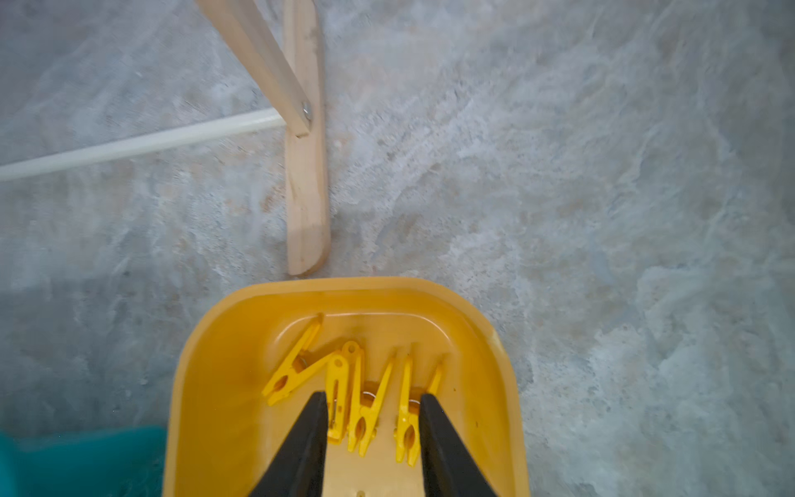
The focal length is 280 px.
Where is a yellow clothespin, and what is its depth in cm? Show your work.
Pixel: (365, 406)
Endpoints: (351, 399), (382, 406)
Apparent size = √((382 - 351)² + (406 - 399)²) = 32 px
Real size ≈ 1.9 cm
Distance = focal length · real size / apparent size = 280 · 1.9 / 32 = 16.6 cm
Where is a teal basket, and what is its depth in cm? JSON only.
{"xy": [103, 463], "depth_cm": 15.3}
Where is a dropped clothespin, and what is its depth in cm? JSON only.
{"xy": [407, 432], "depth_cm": 16.9}
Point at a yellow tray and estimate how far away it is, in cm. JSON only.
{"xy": [227, 432], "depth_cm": 16.5}
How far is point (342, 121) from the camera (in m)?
0.224
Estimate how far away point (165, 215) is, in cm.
24.2
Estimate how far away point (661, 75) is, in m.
0.197
